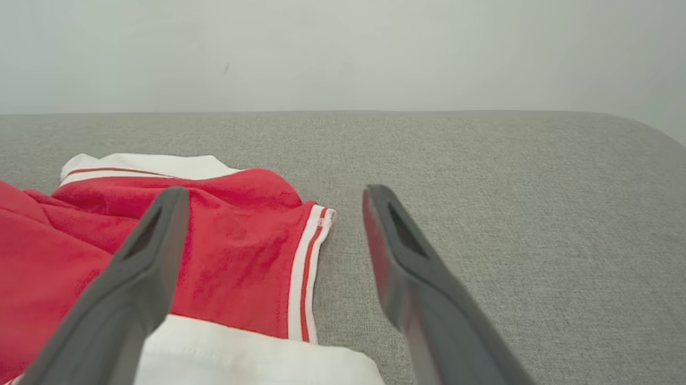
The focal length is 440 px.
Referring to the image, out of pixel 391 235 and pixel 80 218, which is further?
pixel 80 218

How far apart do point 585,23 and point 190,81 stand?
559mm

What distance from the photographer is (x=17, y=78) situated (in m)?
0.63

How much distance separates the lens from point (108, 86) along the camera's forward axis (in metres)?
0.64

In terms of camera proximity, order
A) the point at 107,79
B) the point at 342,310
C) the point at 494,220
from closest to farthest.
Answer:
the point at 342,310 → the point at 494,220 → the point at 107,79

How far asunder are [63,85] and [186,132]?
1.234 feet

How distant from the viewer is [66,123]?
439 millimetres

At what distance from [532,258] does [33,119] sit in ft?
1.66

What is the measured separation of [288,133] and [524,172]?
0.683 feet

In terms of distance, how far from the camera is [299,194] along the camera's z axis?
32.5 cm

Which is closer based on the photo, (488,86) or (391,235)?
(391,235)

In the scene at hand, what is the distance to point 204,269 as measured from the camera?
9.07 inches

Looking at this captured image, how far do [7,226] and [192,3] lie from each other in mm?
451

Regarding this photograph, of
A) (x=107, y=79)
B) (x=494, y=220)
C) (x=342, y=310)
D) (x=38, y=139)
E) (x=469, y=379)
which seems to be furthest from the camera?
(x=107, y=79)

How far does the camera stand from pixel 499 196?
33.9 centimetres

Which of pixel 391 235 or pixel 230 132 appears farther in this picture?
pixel 230 132

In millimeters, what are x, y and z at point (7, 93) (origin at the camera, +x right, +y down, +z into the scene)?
(-541, -161, 642)

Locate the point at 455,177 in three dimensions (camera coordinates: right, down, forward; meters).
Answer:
(0.088, -0.012, 0.357)

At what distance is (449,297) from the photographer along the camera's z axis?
0.266 ft

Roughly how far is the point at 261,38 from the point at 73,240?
454 millimetres

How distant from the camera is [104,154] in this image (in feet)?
1.22

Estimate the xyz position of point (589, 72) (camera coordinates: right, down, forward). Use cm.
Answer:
(34.7, -17.1, 65.4)

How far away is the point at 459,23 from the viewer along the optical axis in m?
0.61
